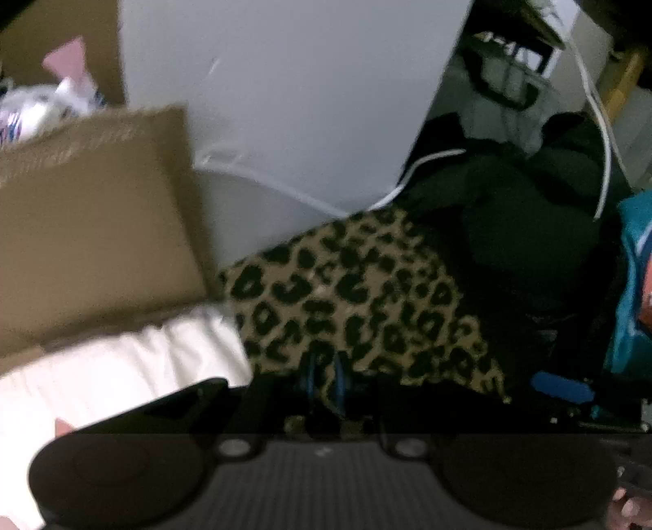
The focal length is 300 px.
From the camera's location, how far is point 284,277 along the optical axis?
22.5cm

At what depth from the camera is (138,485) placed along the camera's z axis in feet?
0.12

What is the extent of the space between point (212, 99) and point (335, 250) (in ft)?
0.48

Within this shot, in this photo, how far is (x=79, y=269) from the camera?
192 millimetres

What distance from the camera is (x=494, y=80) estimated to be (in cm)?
39.6

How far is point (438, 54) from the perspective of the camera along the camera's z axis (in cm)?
19.0

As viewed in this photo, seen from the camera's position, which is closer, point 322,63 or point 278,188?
point 322,63

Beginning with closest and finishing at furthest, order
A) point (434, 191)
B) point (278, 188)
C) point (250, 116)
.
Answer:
point (250, 116)
point (278, 188)
point (434, 191)

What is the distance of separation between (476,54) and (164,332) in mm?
610

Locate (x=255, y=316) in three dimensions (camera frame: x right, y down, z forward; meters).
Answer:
(-0.047, 0.027, 0.203)

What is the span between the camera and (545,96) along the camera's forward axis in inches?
16.06

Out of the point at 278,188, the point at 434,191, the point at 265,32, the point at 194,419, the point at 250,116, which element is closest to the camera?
the point at 194,419

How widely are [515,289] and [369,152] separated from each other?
0.23 metres

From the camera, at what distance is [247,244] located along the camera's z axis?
0.28 meters

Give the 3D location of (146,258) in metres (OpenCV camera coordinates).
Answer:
(-0.142, -0.014, 0.215)

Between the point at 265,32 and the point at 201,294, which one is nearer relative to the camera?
the point at 265,32

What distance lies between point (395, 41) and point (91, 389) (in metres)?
0.41

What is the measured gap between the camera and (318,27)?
0.480 feet

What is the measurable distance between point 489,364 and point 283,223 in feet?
0.74

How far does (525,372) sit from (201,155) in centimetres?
36.8

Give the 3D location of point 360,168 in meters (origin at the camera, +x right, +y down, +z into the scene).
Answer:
(0.033, -0.098, 0.265)

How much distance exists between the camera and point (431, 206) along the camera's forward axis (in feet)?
1.04

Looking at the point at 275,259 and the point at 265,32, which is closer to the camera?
the point at 265,32
